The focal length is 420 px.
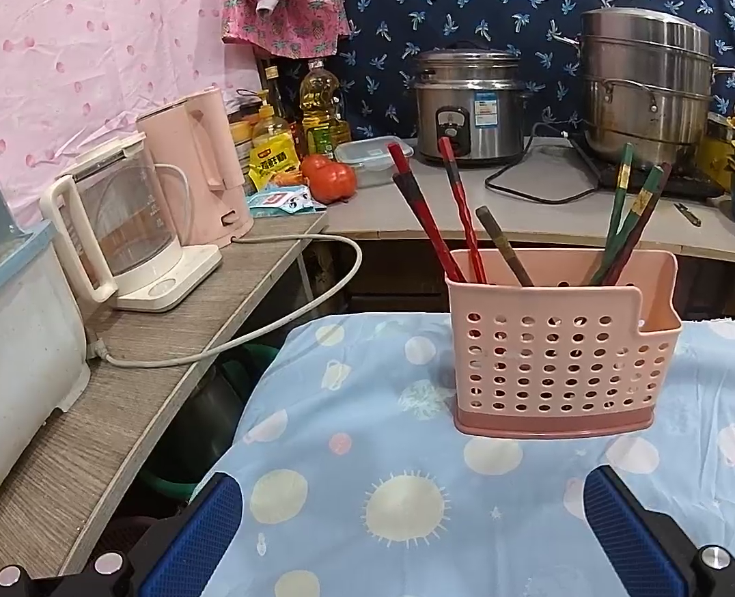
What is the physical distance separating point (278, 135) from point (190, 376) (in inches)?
23.60

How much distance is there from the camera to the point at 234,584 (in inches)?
9.93

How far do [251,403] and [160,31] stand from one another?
85.2 cm

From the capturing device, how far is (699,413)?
0.290m

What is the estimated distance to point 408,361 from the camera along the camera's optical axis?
405 mm

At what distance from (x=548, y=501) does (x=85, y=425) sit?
434 mm

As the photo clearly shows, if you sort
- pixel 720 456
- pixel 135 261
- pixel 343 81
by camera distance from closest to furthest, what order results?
1. pixel 720 456
2. pixel 135 261
3. pixel 343 81

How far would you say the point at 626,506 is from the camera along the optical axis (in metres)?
0.071

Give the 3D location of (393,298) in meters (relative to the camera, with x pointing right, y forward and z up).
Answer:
(0.052, 0.856, 0.001)

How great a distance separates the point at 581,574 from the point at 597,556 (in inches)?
0.73

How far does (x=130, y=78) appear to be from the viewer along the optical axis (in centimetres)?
66.8

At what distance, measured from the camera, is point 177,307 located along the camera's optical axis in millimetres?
501

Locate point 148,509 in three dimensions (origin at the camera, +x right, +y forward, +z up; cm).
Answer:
(-35.8, 53.9, -31.8)

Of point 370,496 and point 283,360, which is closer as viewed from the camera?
point 370,496

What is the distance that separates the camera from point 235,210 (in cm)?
64.1

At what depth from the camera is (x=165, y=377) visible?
0.385m

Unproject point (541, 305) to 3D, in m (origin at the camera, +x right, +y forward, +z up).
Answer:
(0.116, 0.264, -0.003)

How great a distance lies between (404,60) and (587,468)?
1097mm

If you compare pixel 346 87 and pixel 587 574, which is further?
pixel 346 87

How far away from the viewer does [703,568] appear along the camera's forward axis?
45mm

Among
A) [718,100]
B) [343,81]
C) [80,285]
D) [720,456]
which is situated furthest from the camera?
[343,81]

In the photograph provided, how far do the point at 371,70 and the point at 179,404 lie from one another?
104.9 cm

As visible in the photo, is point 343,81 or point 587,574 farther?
point 343,81
